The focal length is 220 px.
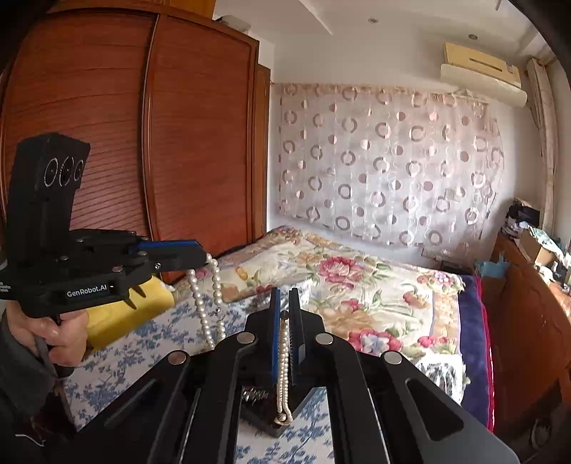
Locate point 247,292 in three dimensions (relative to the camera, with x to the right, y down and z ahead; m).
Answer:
(-0.172, 0.236, 0.983)

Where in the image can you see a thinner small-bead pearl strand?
(284, 375)

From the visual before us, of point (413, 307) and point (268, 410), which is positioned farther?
point (413, 307)

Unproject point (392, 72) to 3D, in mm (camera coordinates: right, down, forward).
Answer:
(981, -1528, 1378)

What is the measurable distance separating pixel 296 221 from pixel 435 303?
1732mm

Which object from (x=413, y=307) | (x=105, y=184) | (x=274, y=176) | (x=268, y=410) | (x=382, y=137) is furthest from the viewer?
(x=274, y=176)

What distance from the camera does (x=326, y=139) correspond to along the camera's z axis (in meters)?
1.937

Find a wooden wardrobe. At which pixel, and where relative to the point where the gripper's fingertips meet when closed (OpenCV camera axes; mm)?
(143, 143), offset (-597, -447, 592)

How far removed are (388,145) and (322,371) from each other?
2.032 meters

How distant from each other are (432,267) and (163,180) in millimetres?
2234

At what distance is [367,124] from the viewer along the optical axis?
1684mm

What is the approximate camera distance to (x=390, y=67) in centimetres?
136.4

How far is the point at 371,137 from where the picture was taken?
1.710 m

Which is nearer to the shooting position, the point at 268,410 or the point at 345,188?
the point at 268,410

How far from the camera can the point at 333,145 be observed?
1.925m

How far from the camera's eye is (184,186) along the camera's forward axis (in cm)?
98.9

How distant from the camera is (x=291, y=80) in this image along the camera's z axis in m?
1.889

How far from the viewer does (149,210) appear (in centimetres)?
83.9

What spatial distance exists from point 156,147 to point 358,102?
173.5 centimetres
